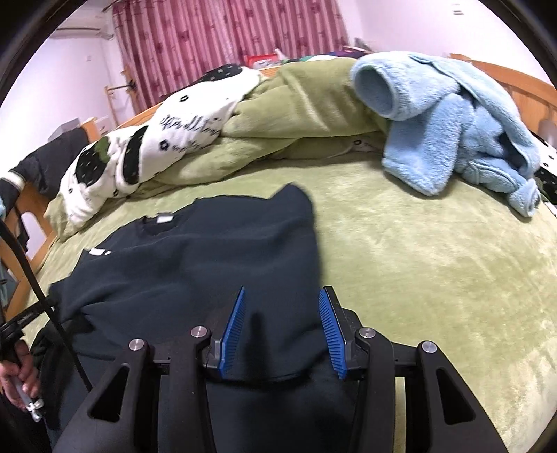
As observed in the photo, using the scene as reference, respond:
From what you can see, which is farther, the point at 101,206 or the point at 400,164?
the point at 101,206

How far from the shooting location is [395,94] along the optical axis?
23.6 cm

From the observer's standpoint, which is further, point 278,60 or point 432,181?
point 278,60

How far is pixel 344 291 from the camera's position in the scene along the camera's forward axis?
0.213 metres

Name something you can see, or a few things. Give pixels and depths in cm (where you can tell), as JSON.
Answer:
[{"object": "light blue fleece garment", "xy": [453, 122]}, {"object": "bunched green blanket", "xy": [296, 105], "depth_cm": 36.6}]

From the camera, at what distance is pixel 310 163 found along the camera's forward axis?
0.461 m

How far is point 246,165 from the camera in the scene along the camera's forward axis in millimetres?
500

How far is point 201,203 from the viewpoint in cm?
37.9

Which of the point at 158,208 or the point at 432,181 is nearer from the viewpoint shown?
the point at 432,181

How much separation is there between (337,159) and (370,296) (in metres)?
0.355

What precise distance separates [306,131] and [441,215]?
294 millimetres

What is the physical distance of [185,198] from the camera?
17.84 inches

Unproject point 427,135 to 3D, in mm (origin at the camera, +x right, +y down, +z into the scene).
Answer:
(243, -171, 270)

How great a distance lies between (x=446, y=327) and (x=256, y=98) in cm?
52.7

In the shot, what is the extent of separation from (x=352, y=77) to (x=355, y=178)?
193 millimetres

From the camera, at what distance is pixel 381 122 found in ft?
1.168

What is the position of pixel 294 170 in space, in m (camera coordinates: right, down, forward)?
(0.025, -0.143, 0.444)

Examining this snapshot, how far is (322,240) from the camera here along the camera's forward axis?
0.905 ft
